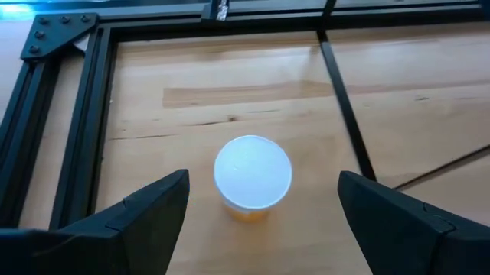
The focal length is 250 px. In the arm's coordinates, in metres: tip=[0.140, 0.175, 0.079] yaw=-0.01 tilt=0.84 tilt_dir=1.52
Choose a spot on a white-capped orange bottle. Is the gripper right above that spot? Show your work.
White-capped orange bottle: pixel (252, 174)
Spot straight below the gripper: (261, 203)
Gap right in the image ≈ -0.006 m
Gap up in the image ≈ 0.017 m
Image right, in the arm's axes = (cos(yaw), sin(yaw)) = (cos(-0.01), sin(-0.01)) = (1.000, -0.010)
Image up, in the arm's axes = (-sin(yaw), cos(yaw)) = (0.010, 1.000)
Move = gap right × image right + gap up × image up = -0.006 × (1.000, -0.010) + 0.017 × (0.010, 1.000) = (-0.006, 0.017) m
New position = tip + move = (0.140, 0.175) + (-0.006, 0.017) = (0.134, 0.192) m
Length of the move = √((-0.006)² + 0.017²) = 0.018 m
Lined up (within 0.02 m)? 0.018 < 0.02, so yes
